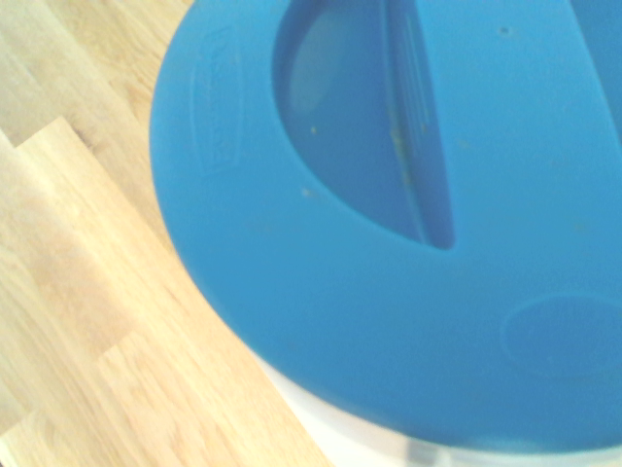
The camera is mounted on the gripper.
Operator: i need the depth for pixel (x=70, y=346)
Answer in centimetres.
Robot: about 49.2 cm
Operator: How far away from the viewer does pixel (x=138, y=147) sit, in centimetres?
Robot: about 53.0 cm
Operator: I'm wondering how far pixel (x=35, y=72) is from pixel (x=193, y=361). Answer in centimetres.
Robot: about 30.6 cm
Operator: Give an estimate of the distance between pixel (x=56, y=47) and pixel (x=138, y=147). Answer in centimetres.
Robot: about 13.0 cm
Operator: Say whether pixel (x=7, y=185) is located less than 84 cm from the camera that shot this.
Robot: yes
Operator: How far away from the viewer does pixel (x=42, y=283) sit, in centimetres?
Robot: about 50.5 cm
